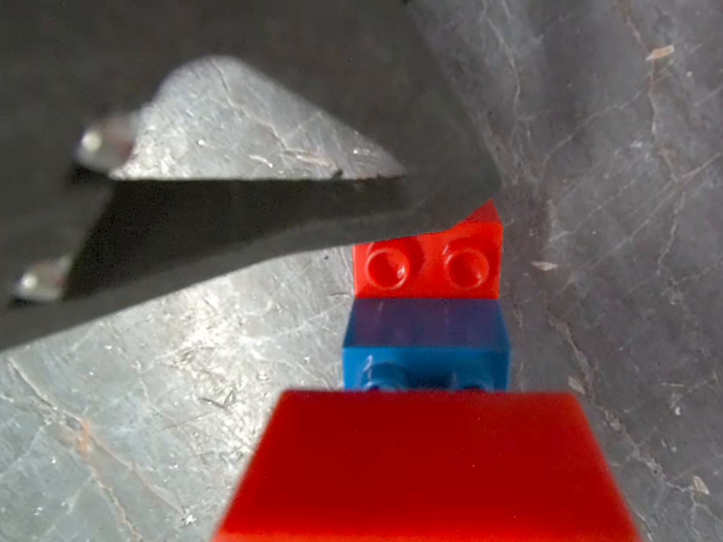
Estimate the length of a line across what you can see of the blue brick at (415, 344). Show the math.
Actual size ≈ 3.2 cm
Opposite edges: (344, 344), (509, 345)
Apparent size = √((509 - 344)² + (345 - 344)²) = 165 px
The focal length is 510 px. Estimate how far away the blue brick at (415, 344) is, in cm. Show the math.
Depth = focal length × actual size / apparent size = 510 × 3.2 / 165 = 9.9 cm
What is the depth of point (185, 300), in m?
0.14
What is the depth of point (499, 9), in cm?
11.8
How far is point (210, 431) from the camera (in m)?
0.14
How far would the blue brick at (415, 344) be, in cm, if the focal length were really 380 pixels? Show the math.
Depth = focal length × actual size / apparent size = 380 × 3.2 / 165 = 7.4 cm
